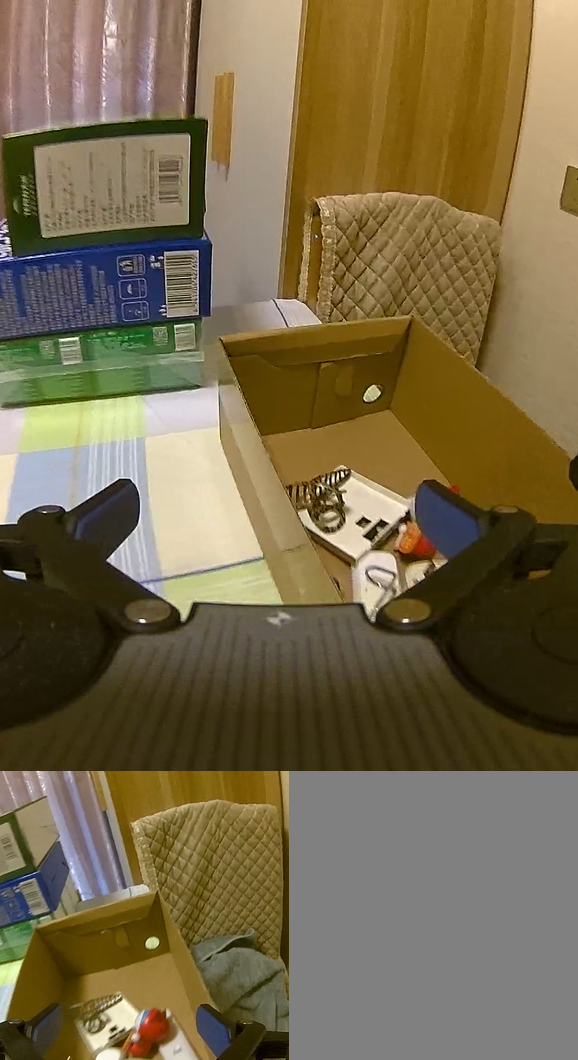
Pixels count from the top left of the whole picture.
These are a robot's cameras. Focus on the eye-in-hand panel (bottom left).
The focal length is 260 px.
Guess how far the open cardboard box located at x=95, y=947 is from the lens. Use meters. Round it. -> The camera is 0.45 meters from the open cardboard box located at x=95, y=947.
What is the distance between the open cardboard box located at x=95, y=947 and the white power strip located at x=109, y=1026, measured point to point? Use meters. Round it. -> Just about 0.14 meters.
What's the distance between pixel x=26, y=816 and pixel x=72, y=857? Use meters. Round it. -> Close to 1.11 meters.
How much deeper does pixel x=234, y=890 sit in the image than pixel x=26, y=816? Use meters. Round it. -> Around 0.26 meters deeper.
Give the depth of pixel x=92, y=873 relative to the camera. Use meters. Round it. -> Depth: 1.63 meters.
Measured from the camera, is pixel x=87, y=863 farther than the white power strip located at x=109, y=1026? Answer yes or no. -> yes
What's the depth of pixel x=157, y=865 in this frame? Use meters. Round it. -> About 0.67 meters.
